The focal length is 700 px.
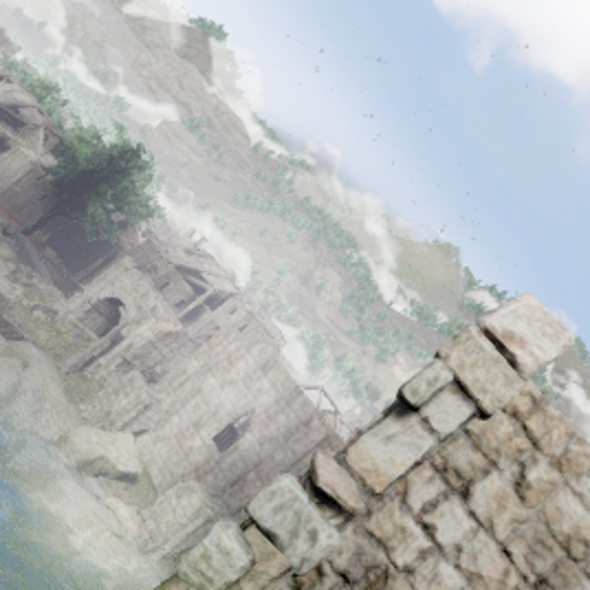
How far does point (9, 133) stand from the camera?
7101 cm

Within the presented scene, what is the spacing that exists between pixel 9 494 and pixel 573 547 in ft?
90.9

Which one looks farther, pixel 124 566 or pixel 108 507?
pixel 108 507

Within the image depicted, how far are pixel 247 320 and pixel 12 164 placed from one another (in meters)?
29.2

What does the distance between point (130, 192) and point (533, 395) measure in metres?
61.9

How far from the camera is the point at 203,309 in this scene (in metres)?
61.4

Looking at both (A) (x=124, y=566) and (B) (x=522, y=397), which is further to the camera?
(A) (x=124, y=566)

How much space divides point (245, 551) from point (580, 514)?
3310 millimetres

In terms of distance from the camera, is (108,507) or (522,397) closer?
(522,397)

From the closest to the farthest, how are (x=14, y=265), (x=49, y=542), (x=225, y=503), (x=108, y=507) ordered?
(x=49, y=542), (x=108, y=507), (x=225, y=503), (x=14, y=265)

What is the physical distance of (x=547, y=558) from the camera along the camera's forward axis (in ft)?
19.3

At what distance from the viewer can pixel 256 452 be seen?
38.0 m

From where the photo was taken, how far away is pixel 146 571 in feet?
107

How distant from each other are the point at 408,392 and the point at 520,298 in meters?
1.27

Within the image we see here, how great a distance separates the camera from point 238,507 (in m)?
36.0

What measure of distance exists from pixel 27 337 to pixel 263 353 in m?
13.8

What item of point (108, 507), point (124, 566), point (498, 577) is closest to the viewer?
point (498, 577)

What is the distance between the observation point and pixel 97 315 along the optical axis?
49997mm

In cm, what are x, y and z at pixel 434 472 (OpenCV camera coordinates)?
(128, 161, 619)

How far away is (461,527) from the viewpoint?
604 centimetres

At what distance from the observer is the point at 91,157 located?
6560 centimetres

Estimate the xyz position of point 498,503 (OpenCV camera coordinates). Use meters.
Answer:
(1.83, 1.86, 6.04)

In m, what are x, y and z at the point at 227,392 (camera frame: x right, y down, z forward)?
(-3.74, 5.81, 41.28)
